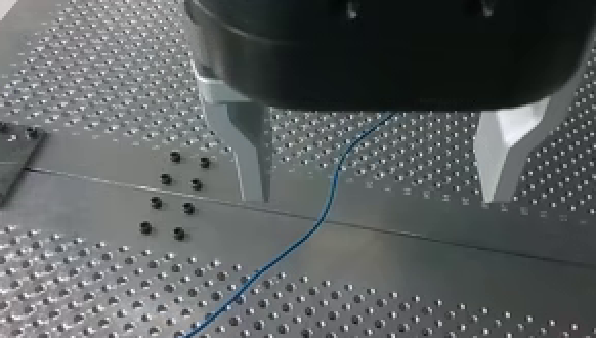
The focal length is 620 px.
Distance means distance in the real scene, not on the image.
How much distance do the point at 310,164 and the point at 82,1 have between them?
1.244ft

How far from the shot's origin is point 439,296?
54.7 cm

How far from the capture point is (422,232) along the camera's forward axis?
59.3 cm

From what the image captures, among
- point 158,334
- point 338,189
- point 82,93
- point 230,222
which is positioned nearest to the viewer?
point 158,334

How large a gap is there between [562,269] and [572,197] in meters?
0.097

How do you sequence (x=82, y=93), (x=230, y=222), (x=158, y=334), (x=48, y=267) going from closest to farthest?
(x=158, y=334) → (x=48, y=267) → (x=230, y=222) → (x=82, y=93)

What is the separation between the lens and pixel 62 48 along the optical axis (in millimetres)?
728

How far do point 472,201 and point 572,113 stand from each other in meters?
0.211

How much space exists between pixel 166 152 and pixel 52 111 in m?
0.131

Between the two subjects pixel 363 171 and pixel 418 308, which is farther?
pixel 363 171

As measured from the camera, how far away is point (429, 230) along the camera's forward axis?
595 millimetres

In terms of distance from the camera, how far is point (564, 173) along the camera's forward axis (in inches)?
26.14

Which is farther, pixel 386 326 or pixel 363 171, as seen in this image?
pixel 363 171

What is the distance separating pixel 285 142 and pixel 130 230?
0.185 metres

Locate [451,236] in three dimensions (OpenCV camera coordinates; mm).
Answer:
(148, 65, 592)

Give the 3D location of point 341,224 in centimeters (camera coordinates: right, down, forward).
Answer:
(4.1, 5.3, 59.2)

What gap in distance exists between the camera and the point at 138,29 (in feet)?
2.510

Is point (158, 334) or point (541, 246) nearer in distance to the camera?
point (158, 334)

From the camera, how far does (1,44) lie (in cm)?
72.1

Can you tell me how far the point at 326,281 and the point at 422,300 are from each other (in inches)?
3.39

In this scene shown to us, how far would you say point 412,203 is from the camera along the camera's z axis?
61.6 centimetres

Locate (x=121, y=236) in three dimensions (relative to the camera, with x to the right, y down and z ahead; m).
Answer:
(-0.156, 0.060, 0.561)

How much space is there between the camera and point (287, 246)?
0.569m
